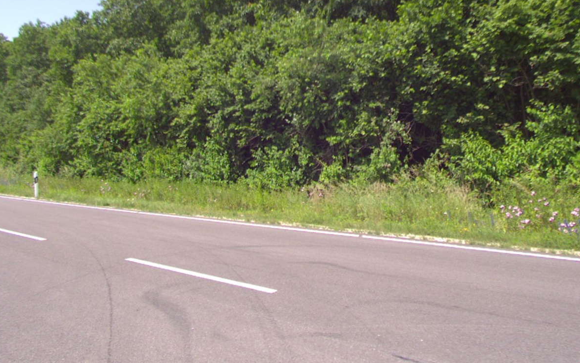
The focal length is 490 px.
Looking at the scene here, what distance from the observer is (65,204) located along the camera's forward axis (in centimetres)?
1788

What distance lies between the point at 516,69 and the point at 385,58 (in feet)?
11.0

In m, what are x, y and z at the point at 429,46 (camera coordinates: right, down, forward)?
(3.83, -3.60, 13.32)

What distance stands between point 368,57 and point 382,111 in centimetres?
170

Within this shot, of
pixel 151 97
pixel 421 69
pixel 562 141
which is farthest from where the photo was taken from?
pixel 151 97

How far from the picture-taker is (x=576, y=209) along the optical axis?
9.40m

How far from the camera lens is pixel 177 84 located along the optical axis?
22992 mm

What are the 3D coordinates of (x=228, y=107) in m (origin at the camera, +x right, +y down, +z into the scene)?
(-2.39, -2.79, 18.95)

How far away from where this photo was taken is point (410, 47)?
44.5 ft

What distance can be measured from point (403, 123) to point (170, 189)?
826cm

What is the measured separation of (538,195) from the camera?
1022 cm

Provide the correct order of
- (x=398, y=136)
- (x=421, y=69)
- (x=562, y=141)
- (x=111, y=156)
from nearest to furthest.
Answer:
1. (x=562, y=141)
2. (x=421, y=69)
3. (x=398, y=136)
4. (x=111, y=156)

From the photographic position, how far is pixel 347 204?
12.7 meters

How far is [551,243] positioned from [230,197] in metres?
9.72

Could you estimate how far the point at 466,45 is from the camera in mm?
12452

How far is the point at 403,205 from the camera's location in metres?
11.7

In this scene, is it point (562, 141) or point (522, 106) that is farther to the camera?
point (522, 106)

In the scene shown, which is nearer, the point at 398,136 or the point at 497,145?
the point at 497,145

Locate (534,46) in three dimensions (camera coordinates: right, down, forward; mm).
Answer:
(5846, -3132, 11636)

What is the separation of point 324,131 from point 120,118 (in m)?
11.6

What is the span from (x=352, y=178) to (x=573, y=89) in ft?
22.1

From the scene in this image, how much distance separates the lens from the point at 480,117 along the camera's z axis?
1290cm

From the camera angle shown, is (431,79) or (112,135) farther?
(112,135)
